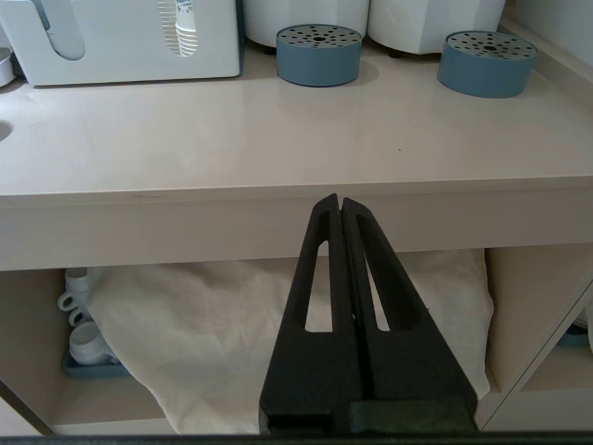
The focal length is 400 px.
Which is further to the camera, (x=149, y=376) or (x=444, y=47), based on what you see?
(x=149, y=376)

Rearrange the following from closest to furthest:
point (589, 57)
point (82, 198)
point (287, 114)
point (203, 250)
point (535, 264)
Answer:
point (82, 198), point (203, 250), point (287, 114), point (589, 57), point (535, 264)

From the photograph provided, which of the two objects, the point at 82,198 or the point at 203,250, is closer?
the point at 82,198

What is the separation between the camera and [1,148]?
0.41m

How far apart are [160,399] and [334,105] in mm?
544

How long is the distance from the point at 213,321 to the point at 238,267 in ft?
0.34

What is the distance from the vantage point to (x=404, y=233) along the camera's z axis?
0.42 meters

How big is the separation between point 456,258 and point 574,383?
33.6cm

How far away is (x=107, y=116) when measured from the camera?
46.7cm

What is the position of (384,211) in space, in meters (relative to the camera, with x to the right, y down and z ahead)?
(0.086, -0.011, 0.392)

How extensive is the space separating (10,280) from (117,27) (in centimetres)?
40.2

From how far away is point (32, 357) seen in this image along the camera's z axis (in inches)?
25.39

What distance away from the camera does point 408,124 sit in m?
0.46

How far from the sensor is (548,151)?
41.2cm

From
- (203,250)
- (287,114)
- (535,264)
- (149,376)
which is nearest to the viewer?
(203,250)

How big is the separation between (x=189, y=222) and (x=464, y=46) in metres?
0.42

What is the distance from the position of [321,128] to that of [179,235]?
0.627 ft

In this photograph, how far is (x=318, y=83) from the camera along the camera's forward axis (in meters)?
0.53

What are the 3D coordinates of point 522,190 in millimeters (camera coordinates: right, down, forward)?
(221, -31, 388)

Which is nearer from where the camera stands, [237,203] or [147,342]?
[237,203]

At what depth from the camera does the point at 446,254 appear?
69.0 centimetres

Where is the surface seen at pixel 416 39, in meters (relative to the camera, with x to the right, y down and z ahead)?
(0.175, -0.267, 0.583)

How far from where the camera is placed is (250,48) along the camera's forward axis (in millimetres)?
649
